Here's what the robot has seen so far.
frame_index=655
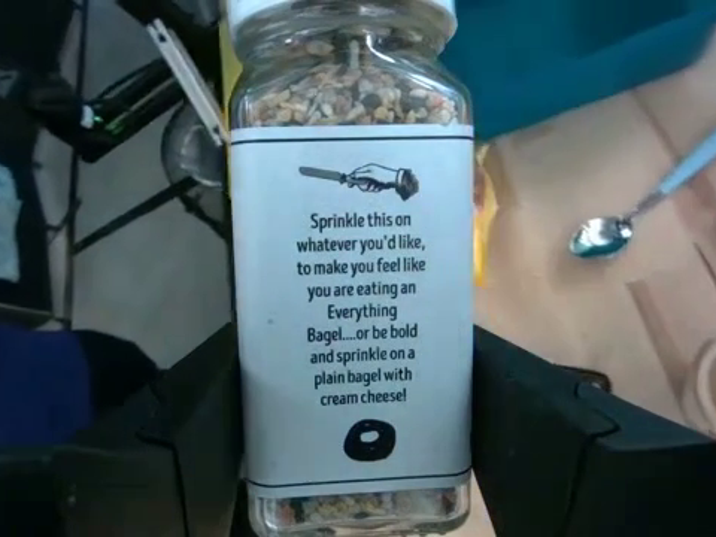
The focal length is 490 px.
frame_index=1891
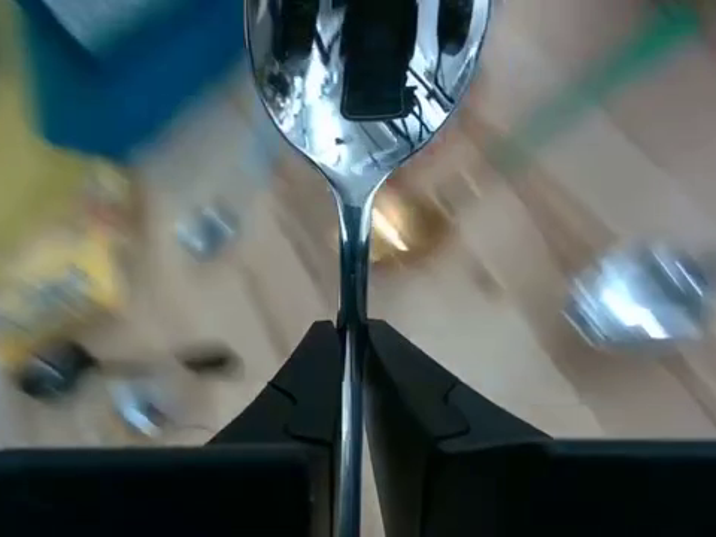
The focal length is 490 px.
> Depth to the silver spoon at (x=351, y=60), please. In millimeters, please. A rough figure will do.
From where the picture was taken, the silver spoon at (x=351, y=60) is about 96 mm away.
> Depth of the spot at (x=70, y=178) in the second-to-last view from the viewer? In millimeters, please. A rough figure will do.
In camera coordinates, the spot at (x=70, y=178) in the second-to-last view has a depth of 2455 mm.
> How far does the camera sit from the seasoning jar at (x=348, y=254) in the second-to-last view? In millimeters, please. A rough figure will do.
As far as I can tell, the seasoning jar at (x=348, y=254) in the second-to-last view is 84 mm from the camera.
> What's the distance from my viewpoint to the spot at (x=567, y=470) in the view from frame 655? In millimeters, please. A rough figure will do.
The photo places the spot at (x=567, y=470) in the view from frame 655 at a depth of 71 mm.
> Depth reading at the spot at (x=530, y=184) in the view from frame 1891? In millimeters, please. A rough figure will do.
The distance from the camera to the spot at (x=530, y=184) in the view from frame 1891 is 258 mm.
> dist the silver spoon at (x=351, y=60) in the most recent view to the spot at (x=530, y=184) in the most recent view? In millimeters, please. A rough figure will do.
Going straight from the silver spoon at (x=351, y=60) in the most recent view to the spot at (x=530, y=184) in the most recent view covers 185 mm.
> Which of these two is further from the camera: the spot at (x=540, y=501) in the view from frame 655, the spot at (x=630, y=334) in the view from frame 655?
Between the spot at (x=540, y=501) in the view from frame 655 and the spot at (x=630, y=334) in the view from frame 655, the one lying at greater depth is the spot at (x=630, y=334) in the view from frame 655.
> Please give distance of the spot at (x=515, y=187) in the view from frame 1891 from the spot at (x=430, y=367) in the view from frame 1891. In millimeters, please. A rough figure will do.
The distance separating the spot at (x=515, y=187) in the view from frame 1891 and the spot at (x=430, y=367) in the view from frame 1891 is roughly 199 mm.
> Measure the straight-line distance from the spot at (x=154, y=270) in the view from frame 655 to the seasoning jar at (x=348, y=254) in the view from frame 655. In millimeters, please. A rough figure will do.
A straight line from the spot at (x=154, y=270) in the view from frame 655 to the seasoning jar at (x=348, y=254) in the view from frame 655 would be 1990 mm long.
